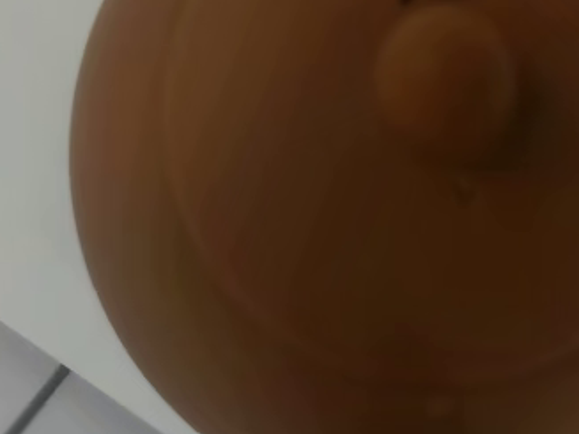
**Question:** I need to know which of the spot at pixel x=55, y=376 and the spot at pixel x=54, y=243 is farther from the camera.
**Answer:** The spot at pixel x=55, y=376 is deeper.

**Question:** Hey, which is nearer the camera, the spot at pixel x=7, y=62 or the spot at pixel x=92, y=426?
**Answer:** The nearer one is the spot at pixel x=7, y=62.

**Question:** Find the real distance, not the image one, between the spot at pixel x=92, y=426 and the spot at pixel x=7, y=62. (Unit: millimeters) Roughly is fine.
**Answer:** Close to 164 mm.

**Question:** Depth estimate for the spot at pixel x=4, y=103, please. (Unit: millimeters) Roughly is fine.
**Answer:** Estimated at 340 mm.

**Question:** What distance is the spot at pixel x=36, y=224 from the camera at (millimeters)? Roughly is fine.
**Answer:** Its depth is about 375 mm.

